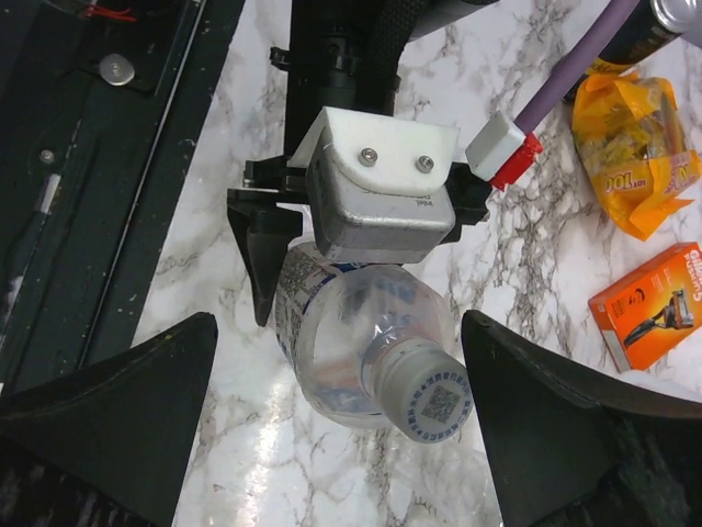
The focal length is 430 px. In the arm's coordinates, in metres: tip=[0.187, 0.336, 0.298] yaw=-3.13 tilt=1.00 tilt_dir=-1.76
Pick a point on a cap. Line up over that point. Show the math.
Cap: at (420, 383)
Where the gripper would land: (321, 321)
Error right in the image ~ 0.022 m
Error up in the image ~ -0.019 m
Image right, in the arm's axes = (cos(yaw), sin(yaw)) = (cos(-3.13), sin(-3.13)) = (-1.000, -0.012)
Image up, in the arm's axes = (-sin(yaw), cos(yaw)) = (0.012, -1.000)
Move = error right * image right + error up * image up = 0.022 * (-1.000, -0.012) + (-0.019) * (0.012, -1.000) = (-0.022, 0.019) m
New position = tip + move = (0.187, 0.336) + (-0.022, 0.019) = (0.165, 0.355) m
Distance to move = sqrt((-0.022)**2 + 0.019**2) = 0.029 m
Lined up before the move (within 0.02 m)? 0.029 >= 0.02, so no
